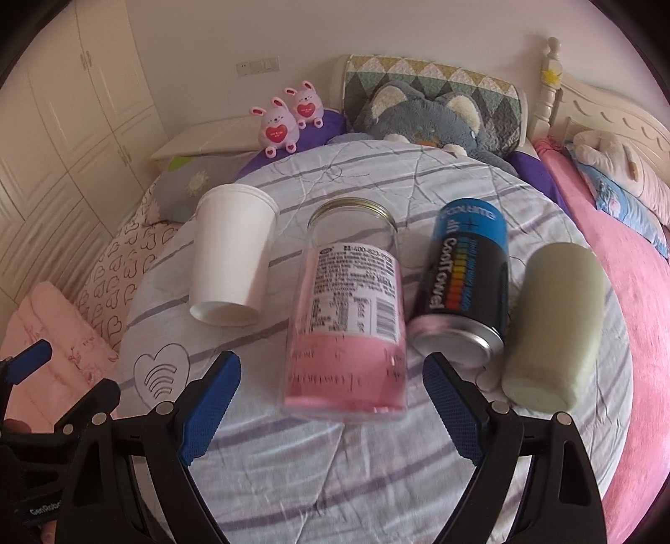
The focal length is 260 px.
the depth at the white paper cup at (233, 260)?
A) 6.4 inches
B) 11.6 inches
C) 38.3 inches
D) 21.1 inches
A) 6.4 inches
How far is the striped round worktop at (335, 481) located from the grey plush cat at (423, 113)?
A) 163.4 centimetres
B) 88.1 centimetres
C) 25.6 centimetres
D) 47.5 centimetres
B) 88.1 centimetres
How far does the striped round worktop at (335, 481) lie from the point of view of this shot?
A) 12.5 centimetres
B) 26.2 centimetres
A) 12.5 centimetres
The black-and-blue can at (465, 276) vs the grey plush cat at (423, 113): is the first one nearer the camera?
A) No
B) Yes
B) Yes
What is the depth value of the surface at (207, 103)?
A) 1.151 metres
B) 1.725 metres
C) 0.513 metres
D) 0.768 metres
A) 1.151 metres
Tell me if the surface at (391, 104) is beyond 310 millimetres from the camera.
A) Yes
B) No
A) Yes
